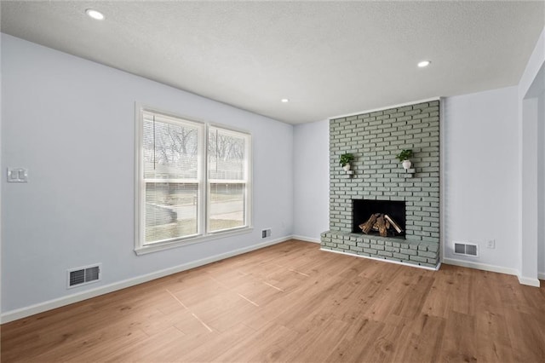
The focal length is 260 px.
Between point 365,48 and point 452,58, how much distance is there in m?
1.00

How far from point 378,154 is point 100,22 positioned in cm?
416

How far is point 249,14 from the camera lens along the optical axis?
6.52 feet

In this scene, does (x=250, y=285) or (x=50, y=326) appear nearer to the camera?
(x=50, y=326)

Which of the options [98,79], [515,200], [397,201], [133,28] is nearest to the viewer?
[133,28]

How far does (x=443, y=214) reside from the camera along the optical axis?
3977mm

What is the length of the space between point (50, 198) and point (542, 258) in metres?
5.78

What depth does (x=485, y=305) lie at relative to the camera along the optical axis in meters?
2.61

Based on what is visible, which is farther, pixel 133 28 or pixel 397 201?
pixel 397 201

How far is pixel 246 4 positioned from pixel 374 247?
3833 millimetres

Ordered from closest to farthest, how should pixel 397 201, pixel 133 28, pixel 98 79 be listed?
pixel 133 28
pixel 98 79
pixel 397 201

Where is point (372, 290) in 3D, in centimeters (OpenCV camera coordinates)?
(116, 127, 296)

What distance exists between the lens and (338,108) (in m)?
4.50

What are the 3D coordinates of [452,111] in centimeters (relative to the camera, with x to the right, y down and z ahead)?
(275, -107, 389)

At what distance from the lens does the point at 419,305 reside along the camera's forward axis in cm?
261

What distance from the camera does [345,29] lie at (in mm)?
2166

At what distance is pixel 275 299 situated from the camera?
108 inches

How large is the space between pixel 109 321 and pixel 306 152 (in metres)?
4.39

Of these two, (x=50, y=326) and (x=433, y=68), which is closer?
(x=50, y=326)

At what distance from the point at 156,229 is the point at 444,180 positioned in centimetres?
430

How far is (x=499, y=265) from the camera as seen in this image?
141 inches

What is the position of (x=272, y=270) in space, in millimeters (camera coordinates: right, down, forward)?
(-6, 1270, 3641)

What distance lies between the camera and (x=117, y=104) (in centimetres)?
297
